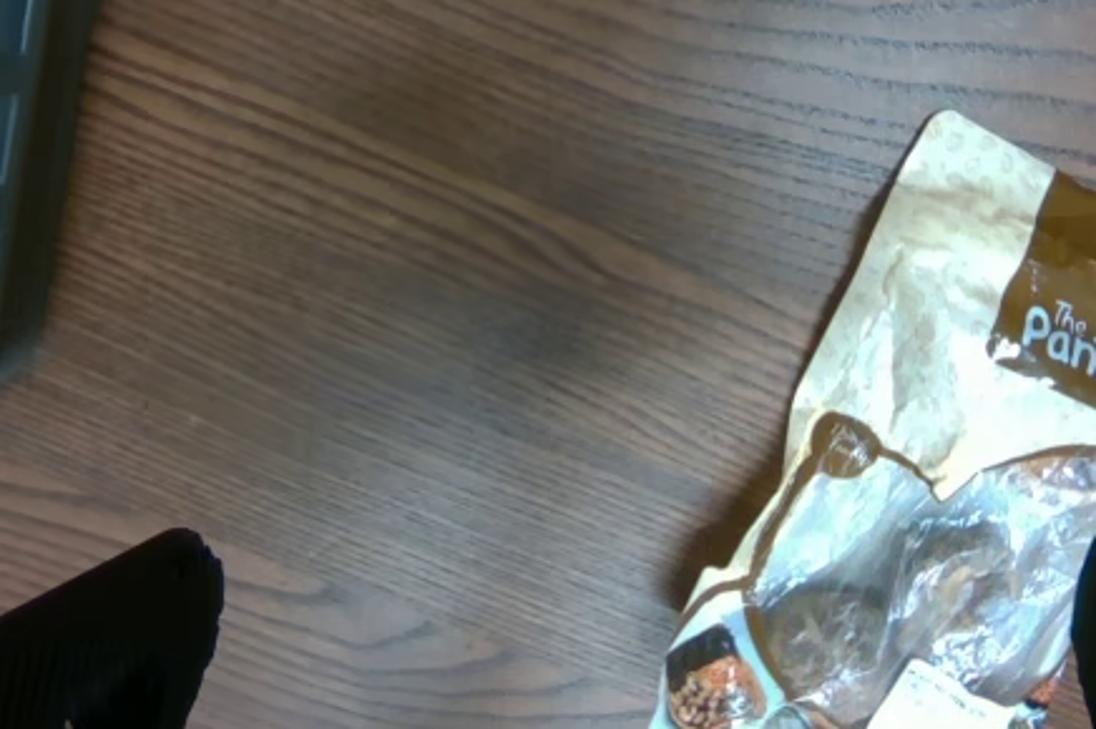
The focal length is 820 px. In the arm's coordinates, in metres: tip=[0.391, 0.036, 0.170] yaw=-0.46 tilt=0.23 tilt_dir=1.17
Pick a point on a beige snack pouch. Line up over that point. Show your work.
Beige snack pouch: at (1069, 363)
Spot straight below the gripper: (642, 274)
Offset right in the picture ~ 0.129 m
Offset up in the picture ~ -0.021 m
Picture right, in the arm's axes = (cos(yaw), sin(yaw)) = (cos(-0.46), sin(-0.46)) = (0.896, -0.444)
Picture up, in the arm's axes = (-sin(yaw), cos(yaw)) = (0.444, 0.896)
Move = offset right * picture right + offset up * picture up = 0.129 * (0.896, -0.444) + (-0.021) * (0.444, 0.896) = (0.106, -0.076) m
Target = tip + move = (0.391, 0.036) + (0.106, -0.076) = (0.497, -0.040) m
Distance to move = sqrt(0.106**2 + (-0.076)**2) = 0.130 m
Already lined up (within 0.02 m)? 0.130 >= 0.02, so no
